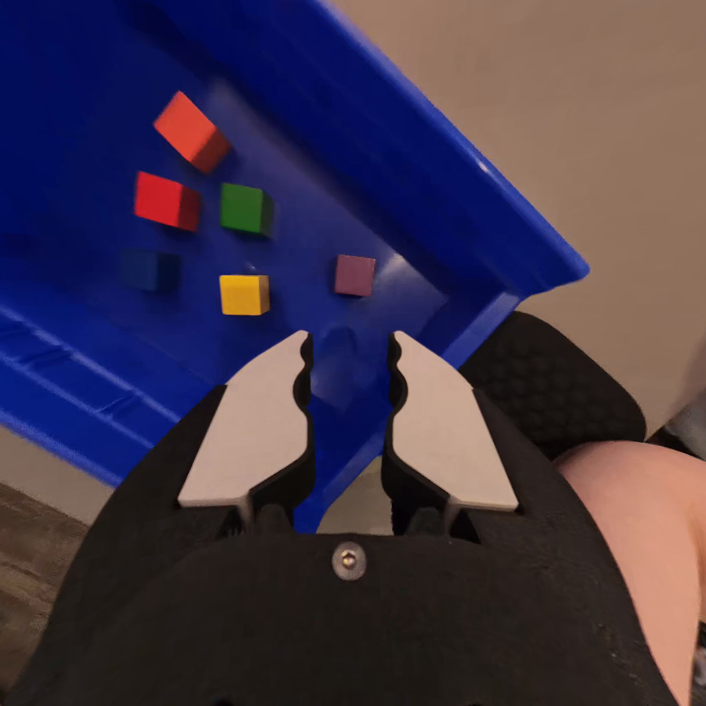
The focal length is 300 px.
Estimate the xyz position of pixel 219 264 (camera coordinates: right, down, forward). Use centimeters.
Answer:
(-9.6, -6.4, 21.3)

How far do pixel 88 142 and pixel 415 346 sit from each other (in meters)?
0.250

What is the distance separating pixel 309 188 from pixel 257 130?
1.85 inches

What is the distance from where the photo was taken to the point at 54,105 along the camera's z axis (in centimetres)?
17.2

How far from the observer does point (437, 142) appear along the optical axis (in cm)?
11.3

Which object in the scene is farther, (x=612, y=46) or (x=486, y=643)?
(x=612, y=46)

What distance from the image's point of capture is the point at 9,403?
139mm

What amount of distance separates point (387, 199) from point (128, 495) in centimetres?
18.8

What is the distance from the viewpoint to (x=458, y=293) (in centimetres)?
21.5

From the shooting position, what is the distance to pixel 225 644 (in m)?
0.040

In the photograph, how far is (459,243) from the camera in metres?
0.169

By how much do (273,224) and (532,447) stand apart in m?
0.201

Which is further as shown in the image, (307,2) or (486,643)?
(307,2)

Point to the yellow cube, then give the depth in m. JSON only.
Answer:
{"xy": [244, 294], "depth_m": 0.193}

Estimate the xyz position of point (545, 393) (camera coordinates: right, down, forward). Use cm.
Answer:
(14.6, 3.1, 22.6)

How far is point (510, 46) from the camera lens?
0.184 meters

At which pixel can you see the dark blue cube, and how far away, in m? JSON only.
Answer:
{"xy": [149, 269], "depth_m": 0.189}

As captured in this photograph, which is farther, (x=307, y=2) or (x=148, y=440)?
(x=148, y=440)

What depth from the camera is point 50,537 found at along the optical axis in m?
1.172
